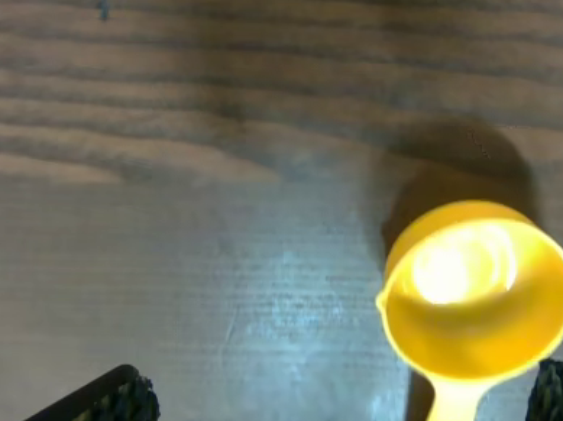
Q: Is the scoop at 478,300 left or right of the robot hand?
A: Right, that's it.
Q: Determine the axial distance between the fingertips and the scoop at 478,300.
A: About 8.5 cm along the axis.
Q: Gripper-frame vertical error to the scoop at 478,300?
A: You'd move 3.6 cm down.
